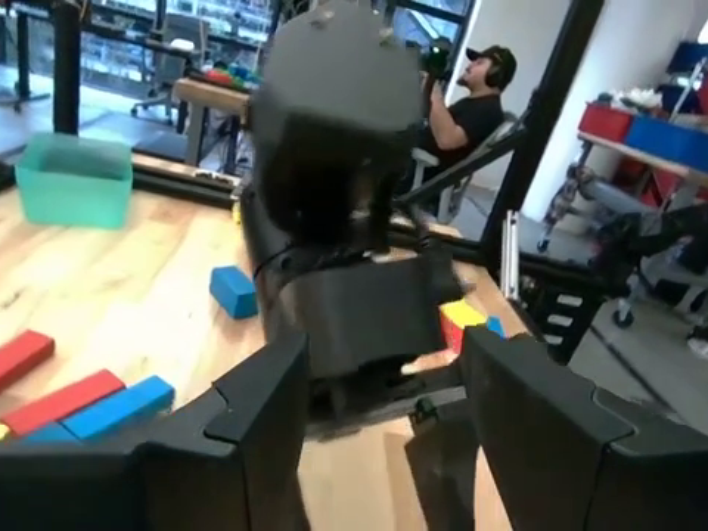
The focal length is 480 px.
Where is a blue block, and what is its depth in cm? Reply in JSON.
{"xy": [126, 407], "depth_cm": 33.6}
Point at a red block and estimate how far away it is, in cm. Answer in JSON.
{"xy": [15, 359], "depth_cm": 35.2}
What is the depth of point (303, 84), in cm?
16.4
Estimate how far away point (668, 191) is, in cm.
337.3
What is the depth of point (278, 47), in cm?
17.1
